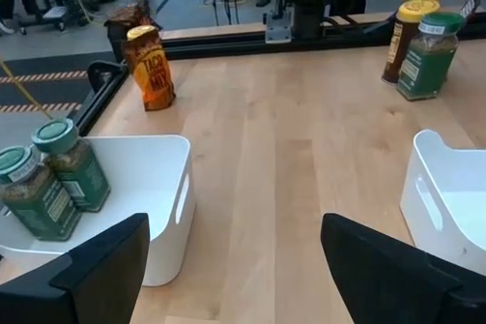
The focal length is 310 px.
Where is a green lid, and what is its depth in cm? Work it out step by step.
Location: (56, 135)
Edge pixels: (38, 148), (74, 126)
Apparent size = sqrt((74 - 38)^2 + (148 - 126)^2) = 42 px
True size: about 4.2 cm
Distance from the camera = focal length * true size / apparent size = 310 * 4.2 / 42 = 31.0 cm
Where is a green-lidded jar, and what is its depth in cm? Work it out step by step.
Location: (33, 193)
Edge pixels: (13, 212), (54, 176)
Apparent size = sqrt((54 - 13)^2 + (212 - 176)^2) = 55 px
True size: about 5.3 cm
Distance from the camera = focal length * true size / apparent size = 310 * 5.3 / 55 = 29.9 cm
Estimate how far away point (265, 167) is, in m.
0.395
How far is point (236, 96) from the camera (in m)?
0.530
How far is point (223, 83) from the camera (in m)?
0.567
